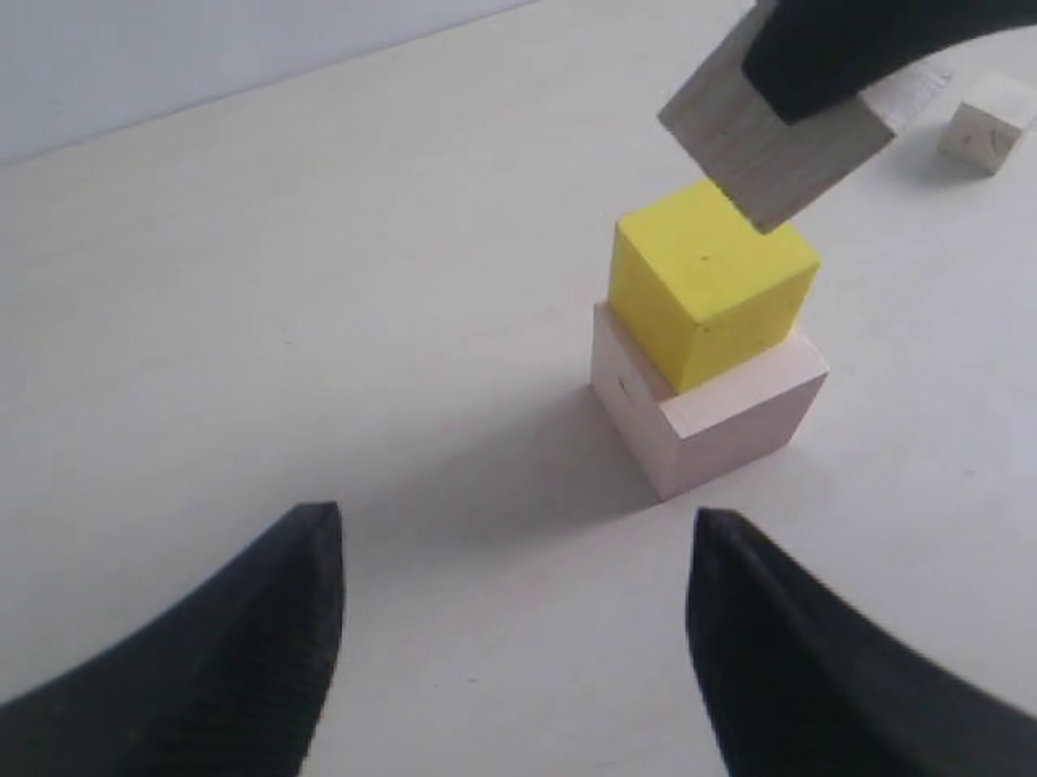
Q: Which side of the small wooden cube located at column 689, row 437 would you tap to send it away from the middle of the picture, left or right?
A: Left
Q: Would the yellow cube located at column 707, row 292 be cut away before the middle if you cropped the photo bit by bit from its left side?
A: No
